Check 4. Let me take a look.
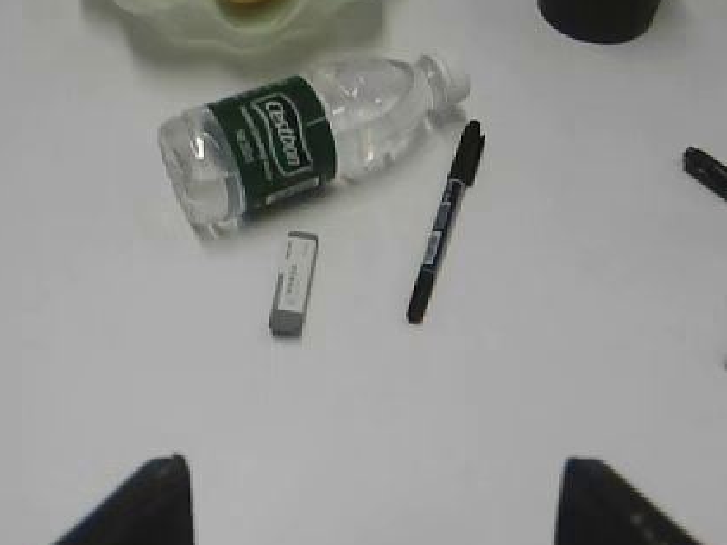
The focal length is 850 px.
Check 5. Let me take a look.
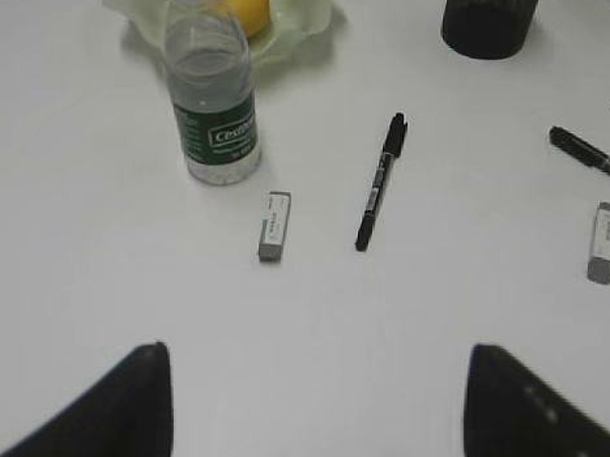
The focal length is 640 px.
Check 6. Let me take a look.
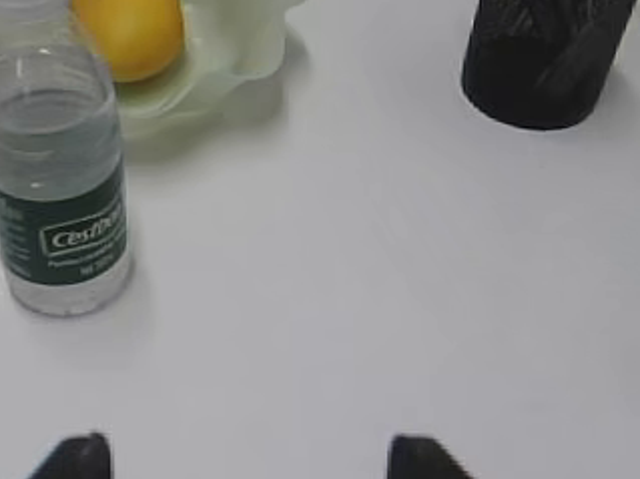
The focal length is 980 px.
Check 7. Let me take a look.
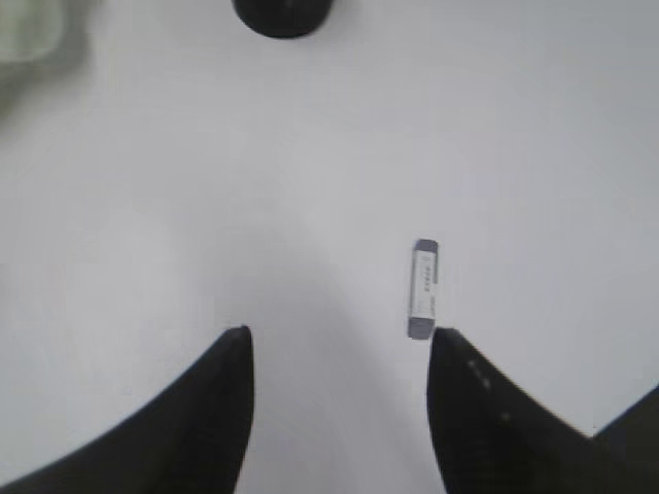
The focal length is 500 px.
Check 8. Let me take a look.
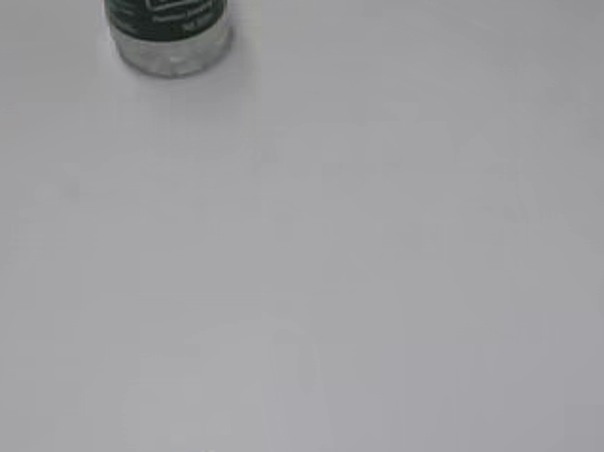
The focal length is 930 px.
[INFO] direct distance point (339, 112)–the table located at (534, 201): 4 inches
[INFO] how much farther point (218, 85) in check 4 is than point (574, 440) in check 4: 5 inches
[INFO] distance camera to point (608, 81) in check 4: 21 inches
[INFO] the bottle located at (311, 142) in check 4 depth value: 17 inches
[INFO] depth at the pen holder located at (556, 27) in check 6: 19 inches
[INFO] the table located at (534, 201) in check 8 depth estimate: 16 inches
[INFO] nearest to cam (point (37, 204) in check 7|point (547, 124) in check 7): point (37, 204) in check 7
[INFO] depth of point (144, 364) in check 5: 4 inches
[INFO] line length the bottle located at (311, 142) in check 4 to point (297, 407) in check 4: 5 inches
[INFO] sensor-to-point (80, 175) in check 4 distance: 19 inches
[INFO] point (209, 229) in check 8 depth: 16 inches
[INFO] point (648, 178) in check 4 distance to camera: 19 inches
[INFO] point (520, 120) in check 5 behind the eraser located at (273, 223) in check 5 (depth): 3 inches
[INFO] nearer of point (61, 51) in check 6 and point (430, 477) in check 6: point (430, 477) in check 6
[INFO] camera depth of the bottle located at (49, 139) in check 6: 13 inches
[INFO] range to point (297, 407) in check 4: 16 inches
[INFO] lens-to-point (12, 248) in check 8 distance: 16 inches
